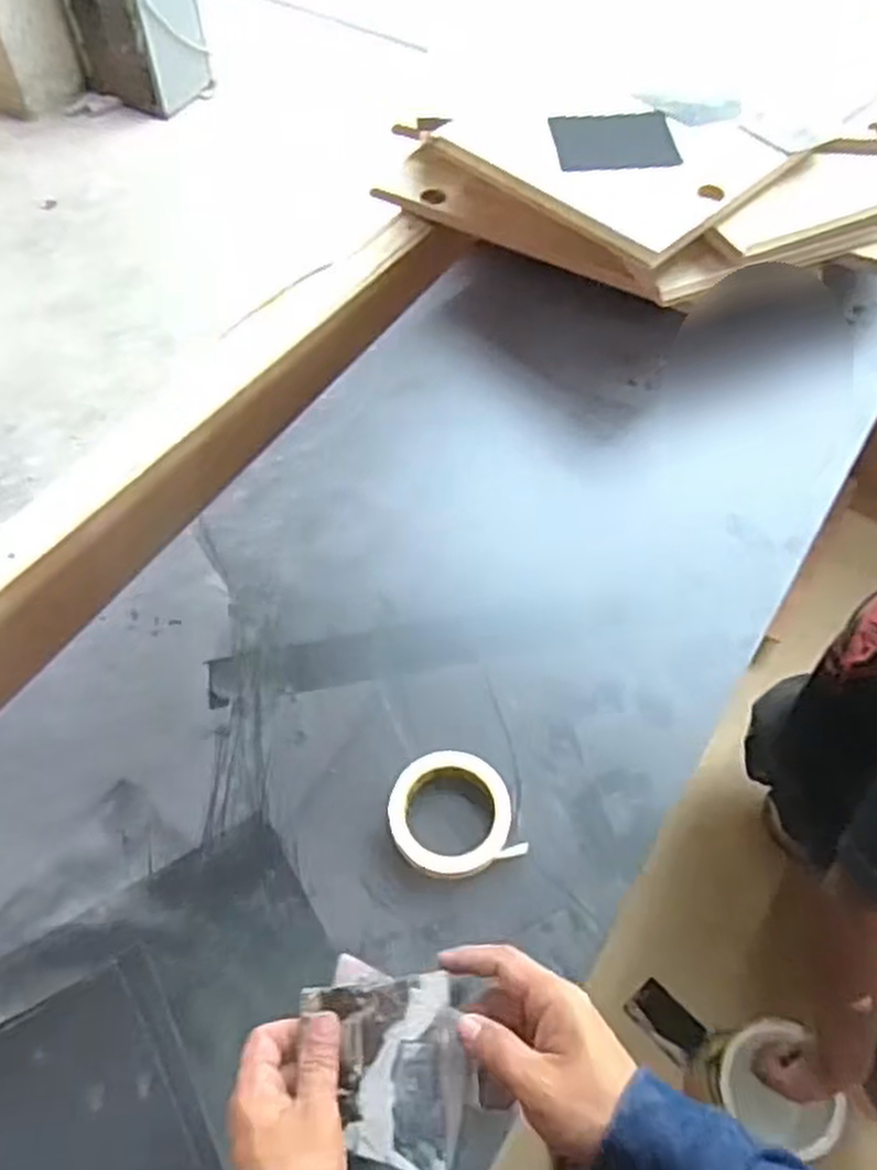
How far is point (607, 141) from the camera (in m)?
0.97
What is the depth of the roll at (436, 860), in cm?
70.9
